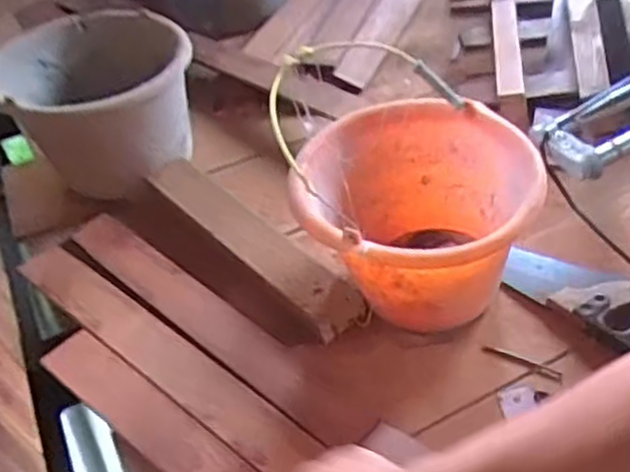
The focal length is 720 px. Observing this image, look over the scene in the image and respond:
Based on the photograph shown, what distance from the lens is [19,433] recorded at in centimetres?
82.9

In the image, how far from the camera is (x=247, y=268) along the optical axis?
992mm

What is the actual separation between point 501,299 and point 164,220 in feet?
1.648

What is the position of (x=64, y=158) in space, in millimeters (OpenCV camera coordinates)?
(-346, -107, 1144)

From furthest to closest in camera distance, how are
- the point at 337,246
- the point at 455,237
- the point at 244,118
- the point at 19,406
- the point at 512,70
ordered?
the point at 244,118, the point at 512,70, the point at 455,237, the point at 19,406, the point at 337,246

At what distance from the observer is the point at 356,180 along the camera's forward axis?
3.164 feet

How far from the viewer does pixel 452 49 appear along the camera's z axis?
1.385m

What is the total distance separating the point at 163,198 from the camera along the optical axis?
1.136m

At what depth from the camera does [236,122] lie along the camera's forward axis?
1.312 meters

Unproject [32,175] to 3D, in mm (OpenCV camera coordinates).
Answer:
(-440, -92, 1298)

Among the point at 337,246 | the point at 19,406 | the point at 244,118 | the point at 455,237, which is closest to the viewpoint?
the point at 337,246

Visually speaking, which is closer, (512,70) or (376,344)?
(376,344)

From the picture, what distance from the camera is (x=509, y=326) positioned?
2.868 feet

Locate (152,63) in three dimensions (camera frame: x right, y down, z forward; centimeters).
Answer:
(-23.3, -25.7, 118.6)

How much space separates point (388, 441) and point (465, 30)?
0.907m

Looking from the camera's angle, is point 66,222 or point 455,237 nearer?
point 455,237

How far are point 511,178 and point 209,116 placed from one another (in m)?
0.604

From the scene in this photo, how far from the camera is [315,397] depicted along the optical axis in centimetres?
84.5

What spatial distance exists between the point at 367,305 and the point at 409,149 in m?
0.219

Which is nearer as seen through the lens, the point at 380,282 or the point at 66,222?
the point at 380,282

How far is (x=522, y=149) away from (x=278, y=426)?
42.8 cm

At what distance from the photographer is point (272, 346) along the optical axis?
0.923 metres

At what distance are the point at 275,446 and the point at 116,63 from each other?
2.237 feet
